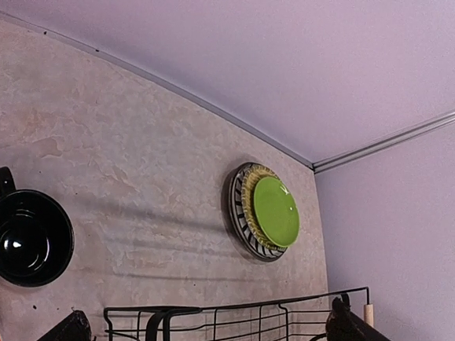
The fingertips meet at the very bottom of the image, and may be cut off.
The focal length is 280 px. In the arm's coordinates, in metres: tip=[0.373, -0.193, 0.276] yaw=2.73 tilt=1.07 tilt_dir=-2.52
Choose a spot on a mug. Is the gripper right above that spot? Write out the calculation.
Mug: at (27, 236)
Going straight down, the gripper lands at: (52, 301)
Offset right in the image ≈ -0.038 m
Offset up in the image ≈ 0.071 m
Image right, in the arm's axes = (cos(yaw), sin(yaw)) = (cos(2.73), sin(2.73)) = (-0.916, 0.400)
Image up, in the arm's axes = (-sin(yaw), cos(yaw)) = (-0.400, -0.916)
Move = offset right × image right + offset up × image up = -0.038 × (-0.916, 0.400) + 0.071 × (-0.400, -0.916) = (0.006, -0.080) m
Goal = tip + move = (0.373, -0.193) + (0.006, -0.080) = (0.379, -0.273) m
Distance to move = √(0.006² + (-0.080)²) = 0.080 m
Lined up (within 0.02 m)? 0.080 ≥ 0.02, so no
